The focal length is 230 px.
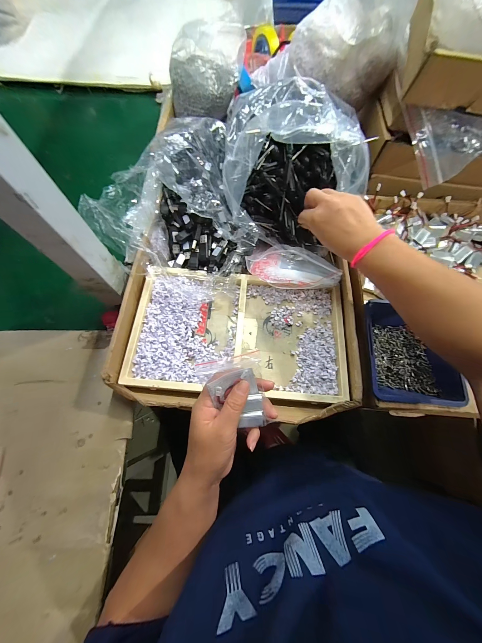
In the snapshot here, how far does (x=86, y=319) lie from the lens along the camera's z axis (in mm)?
427

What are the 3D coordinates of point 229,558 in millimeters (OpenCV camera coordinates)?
(-10, 208, 200)

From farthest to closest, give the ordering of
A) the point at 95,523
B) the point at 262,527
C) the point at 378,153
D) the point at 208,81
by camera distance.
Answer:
the point at 208,81
the point at 378,153
the point at 95,523
the point at 262,527

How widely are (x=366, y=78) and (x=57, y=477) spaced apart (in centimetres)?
80.4

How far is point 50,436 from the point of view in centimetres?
31.7

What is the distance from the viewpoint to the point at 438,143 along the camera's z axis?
0.346 metres

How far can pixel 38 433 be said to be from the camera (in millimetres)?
319

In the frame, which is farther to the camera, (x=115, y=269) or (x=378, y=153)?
(x=378, y=153)

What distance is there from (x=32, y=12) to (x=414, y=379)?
4.892 ft

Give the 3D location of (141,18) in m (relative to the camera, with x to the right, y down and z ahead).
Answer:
(-0.317, -0.964, 0.725)

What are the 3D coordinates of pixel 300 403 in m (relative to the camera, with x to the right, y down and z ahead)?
(0.088, 0.121, 0.338)

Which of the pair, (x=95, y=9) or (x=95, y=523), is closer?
(x=95, y=523)

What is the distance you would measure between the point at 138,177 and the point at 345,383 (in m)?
0.425

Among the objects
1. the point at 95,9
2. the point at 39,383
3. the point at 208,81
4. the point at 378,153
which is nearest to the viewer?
the point at 39,383

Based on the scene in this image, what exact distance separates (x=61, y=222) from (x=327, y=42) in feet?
1.712

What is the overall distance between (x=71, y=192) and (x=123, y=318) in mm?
394

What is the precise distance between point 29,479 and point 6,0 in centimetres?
132.0

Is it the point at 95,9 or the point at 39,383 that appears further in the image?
the point at 95,9

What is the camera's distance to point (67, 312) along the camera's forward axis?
40.5 centimetres

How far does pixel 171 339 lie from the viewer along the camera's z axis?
1.165ft

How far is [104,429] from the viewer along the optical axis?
32.3 centimetres

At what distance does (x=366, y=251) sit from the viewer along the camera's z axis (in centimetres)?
27.9

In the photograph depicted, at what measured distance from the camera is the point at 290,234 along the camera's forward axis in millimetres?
382
